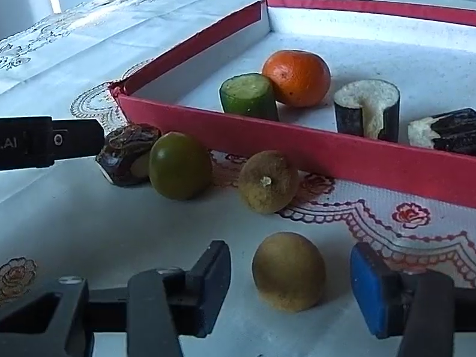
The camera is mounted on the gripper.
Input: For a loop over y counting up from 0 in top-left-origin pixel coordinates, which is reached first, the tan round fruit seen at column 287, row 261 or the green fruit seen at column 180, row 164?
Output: the green fruit
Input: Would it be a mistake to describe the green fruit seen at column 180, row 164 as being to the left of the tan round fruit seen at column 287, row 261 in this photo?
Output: no
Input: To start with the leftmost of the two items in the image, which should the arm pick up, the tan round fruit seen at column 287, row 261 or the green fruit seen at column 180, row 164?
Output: the green fruit
